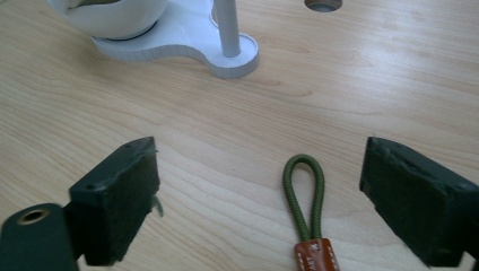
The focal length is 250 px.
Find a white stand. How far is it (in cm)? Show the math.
Pixel: (185, 35)
Opposite edges: (93, 39), (252, 39)
Size in pixels = 252 - 93 = 159 px
Physical size ≈ 19.6 cm
Depth = focal length × physical size / size in pixels = 250 × 19.6 / 159 = 30.8 cm
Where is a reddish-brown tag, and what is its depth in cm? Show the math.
Pixel: (313, 251)
Opposite edges: (295, 254), (333, 254)
Size in pixels = 333 - 295 = 38 px
Physical size ≈ 2.4 cm
Depth = focal length × physical size / size in pixels = 250 × 2.4 / 38 = 15.8 cm
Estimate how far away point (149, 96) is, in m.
0.259
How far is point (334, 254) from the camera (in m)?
0.167
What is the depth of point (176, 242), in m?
0.179
